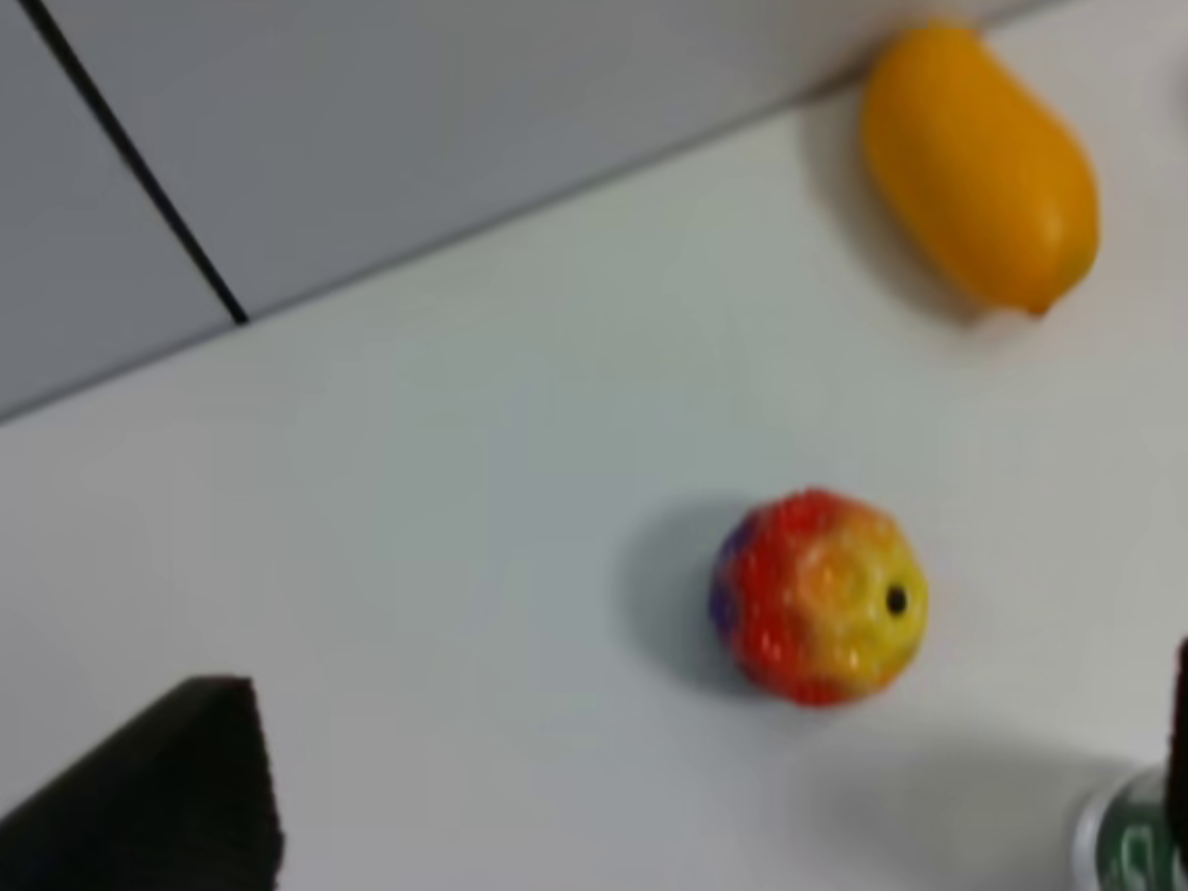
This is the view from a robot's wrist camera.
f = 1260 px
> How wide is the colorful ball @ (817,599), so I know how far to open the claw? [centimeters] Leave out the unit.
6.5
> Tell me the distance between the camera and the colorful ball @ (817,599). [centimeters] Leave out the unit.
36.9
